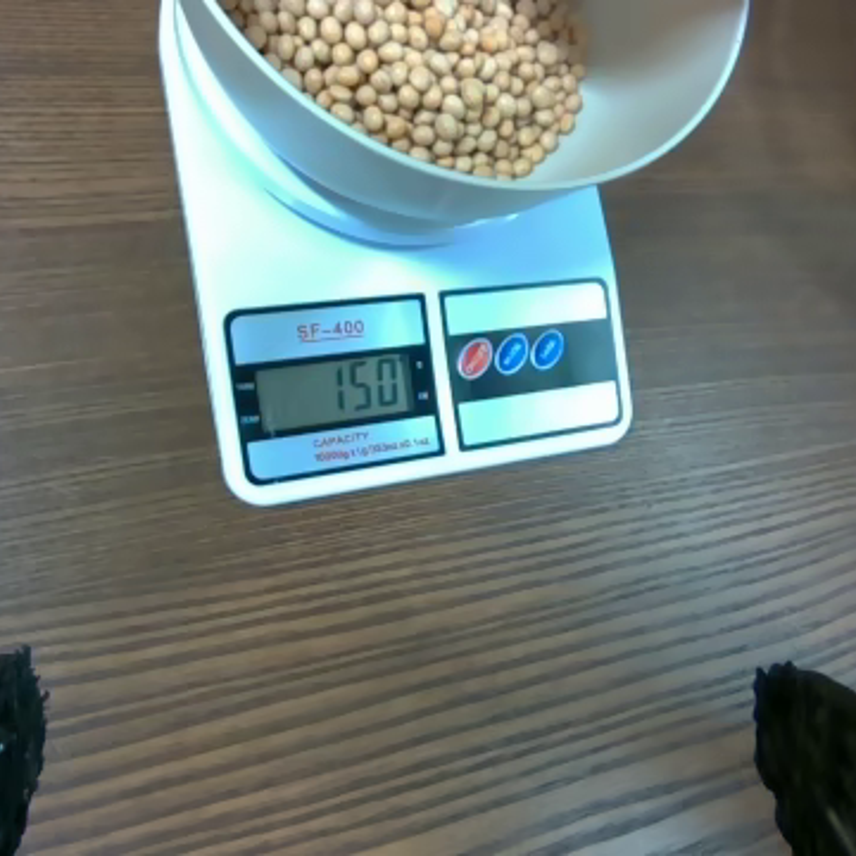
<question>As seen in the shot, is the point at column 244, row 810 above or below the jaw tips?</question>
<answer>below</answer>
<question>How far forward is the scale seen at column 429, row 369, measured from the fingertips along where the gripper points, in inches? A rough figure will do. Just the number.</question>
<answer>7</answer>
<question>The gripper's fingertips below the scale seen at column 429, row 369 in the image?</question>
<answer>yes</answer>
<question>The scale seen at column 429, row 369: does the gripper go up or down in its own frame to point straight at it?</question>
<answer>down</answer>
